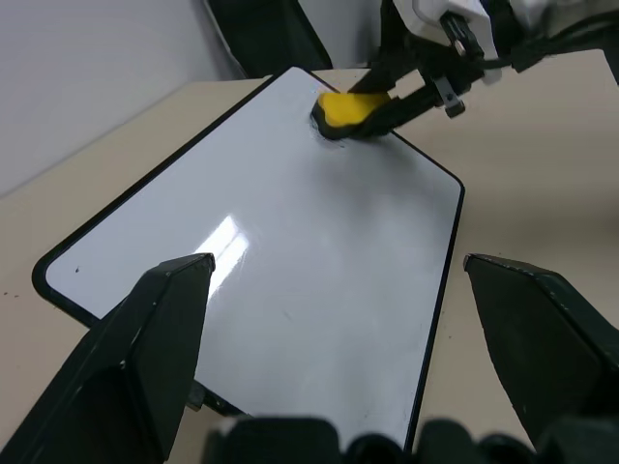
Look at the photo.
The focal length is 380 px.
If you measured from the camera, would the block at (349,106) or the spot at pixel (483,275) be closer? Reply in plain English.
Closer: the spot at pixel (483,275)
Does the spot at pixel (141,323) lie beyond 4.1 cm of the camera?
Yep
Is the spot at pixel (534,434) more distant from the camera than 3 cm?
Yep
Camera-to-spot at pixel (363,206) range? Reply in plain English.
Maybe 27.2 cm.
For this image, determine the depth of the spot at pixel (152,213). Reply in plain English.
Depth: 18.9 cm.
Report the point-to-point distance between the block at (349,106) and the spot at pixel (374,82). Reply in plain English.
Just about 2.9 cm.
